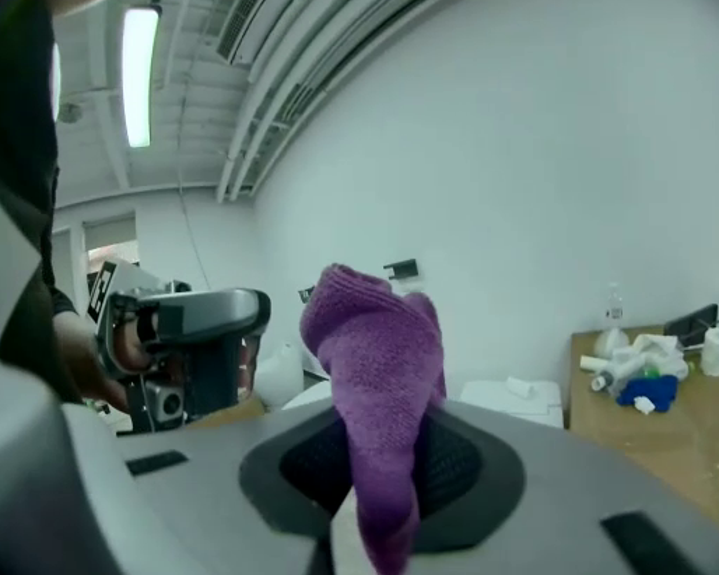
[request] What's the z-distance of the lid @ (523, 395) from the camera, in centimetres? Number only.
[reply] 58.7
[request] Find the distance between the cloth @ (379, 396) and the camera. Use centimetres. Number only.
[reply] 7.7
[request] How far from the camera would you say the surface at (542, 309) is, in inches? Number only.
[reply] 28.0
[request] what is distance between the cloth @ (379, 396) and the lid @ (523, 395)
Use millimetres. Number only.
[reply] 858
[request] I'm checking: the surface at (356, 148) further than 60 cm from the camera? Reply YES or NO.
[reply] YES
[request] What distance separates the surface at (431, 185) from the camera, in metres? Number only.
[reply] 0.962
